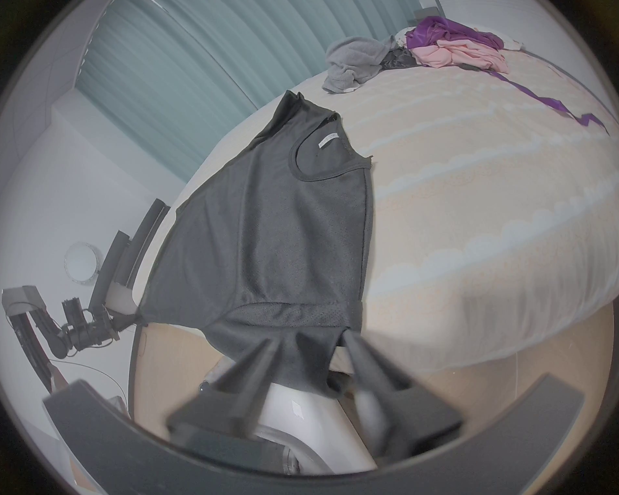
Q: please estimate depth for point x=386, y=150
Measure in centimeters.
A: The depth is 15.4 centimeters.
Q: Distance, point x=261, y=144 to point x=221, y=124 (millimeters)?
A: Somewhere around 1739 millimeters.
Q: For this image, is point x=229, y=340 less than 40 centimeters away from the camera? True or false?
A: true
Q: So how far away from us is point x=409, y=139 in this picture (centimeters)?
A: Depth: 14.5 centimeters.
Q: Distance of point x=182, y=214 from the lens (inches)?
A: 18.5 inches, roughly.
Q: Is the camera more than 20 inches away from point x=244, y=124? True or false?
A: true
